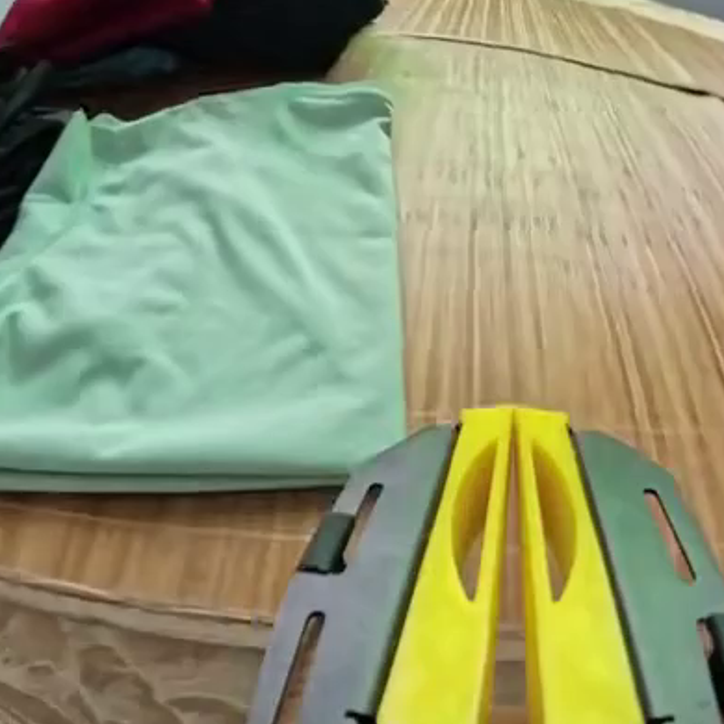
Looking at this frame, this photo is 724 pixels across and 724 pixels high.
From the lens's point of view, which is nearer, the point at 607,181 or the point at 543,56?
the point at 607,181

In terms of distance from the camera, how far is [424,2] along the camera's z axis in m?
1.040

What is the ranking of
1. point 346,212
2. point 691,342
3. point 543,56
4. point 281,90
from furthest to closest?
point 543,56, point 281,90, point 346,212, point 691,342

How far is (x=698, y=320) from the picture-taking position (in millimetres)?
345

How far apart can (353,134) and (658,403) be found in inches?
15.20

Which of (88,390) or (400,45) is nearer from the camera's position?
(88,390)

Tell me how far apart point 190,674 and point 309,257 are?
281 mm

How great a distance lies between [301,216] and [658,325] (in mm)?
293

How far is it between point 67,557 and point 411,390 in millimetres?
213

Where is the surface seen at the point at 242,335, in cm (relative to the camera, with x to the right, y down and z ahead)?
(-7.7, -1.8, 33.9)

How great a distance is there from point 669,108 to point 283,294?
69.2 centimetres

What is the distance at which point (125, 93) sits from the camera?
0.685 meters

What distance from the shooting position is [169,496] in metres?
0.271

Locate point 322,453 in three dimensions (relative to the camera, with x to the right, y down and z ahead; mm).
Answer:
(-21, 45, 264)

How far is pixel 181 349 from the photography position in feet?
1.094

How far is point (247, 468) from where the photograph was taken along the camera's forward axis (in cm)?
26.5

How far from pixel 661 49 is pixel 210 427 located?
122.0 centimetres

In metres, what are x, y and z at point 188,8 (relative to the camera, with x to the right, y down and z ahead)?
(-0.247, -0.448, 0.591)

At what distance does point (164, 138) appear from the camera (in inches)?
20.52

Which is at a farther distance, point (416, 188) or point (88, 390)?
point (416, 188)

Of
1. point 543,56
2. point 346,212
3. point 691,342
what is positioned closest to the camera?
point 691,342

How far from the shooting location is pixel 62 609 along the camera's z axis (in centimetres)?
23.7

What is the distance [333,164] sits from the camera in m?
0.478
